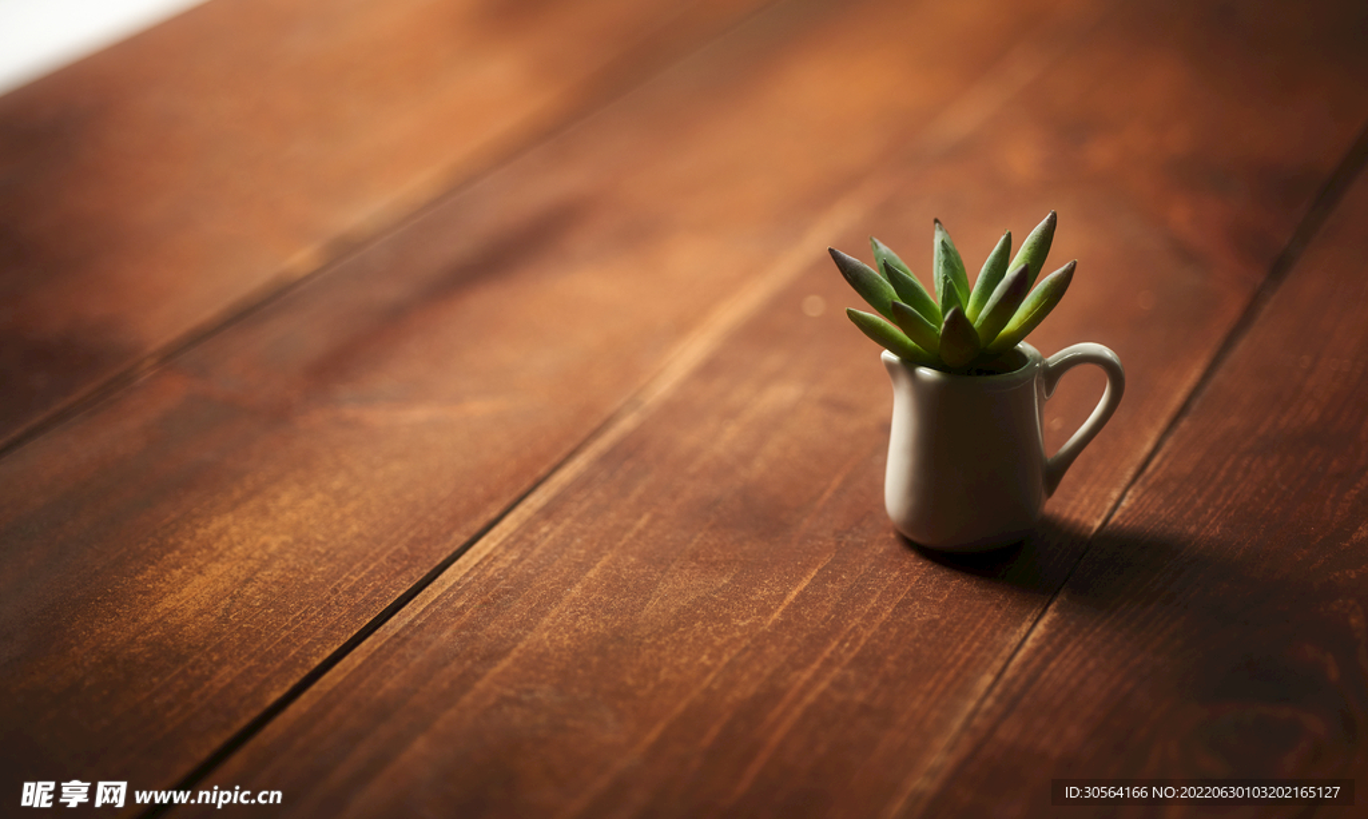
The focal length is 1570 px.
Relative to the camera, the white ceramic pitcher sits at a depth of 491 millimetres.
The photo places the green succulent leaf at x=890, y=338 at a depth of 487 millimetres.
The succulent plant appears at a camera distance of 486 millimetres.
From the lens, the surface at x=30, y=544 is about 549 millimetres away.
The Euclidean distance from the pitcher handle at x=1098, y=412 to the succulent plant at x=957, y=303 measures 62 millimetres.
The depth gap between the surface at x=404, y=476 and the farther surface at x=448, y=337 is 92 millimetres.
